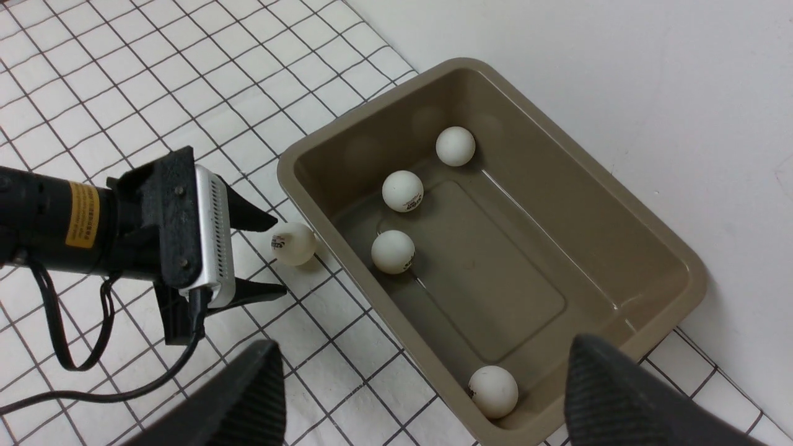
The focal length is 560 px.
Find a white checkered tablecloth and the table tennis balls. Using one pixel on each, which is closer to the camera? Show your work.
White checkered tablecloth: at (93, 74), depth: about 63.7 cm
Table tennis balls: at (403, 191), depth: about 53.3 cm
Comparison: 53.3 < 63.7
Closer to the camera: table tennis balls
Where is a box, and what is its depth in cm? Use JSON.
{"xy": [576, 205], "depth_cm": 50.8}
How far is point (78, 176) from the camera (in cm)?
56.7
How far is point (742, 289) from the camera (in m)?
0.435
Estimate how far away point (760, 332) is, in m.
0.440
